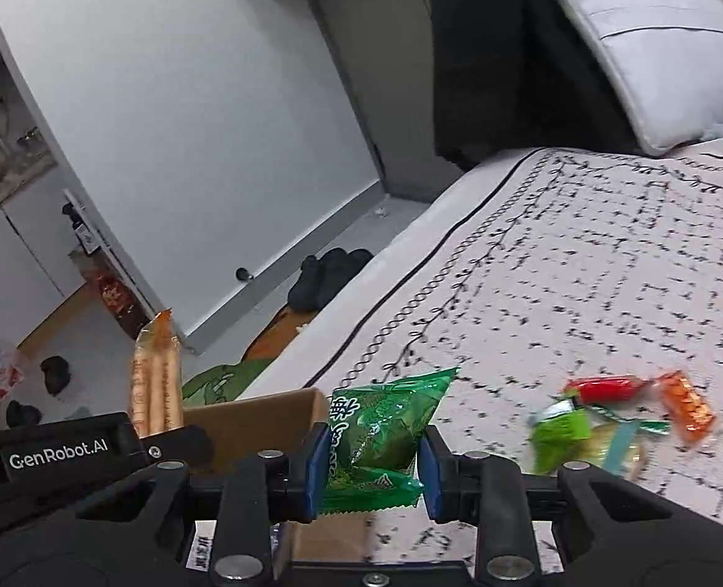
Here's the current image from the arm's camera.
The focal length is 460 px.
Not the pixel distance, the real one: how far is point (389, 261) from point (647, 153)? Measure in meters. Just the number. 0.352
does point (641, 174) sit further than 0.2 meters away from the lens Yes
is the camera less than 0.8 meters away from point (647, 153) Yes
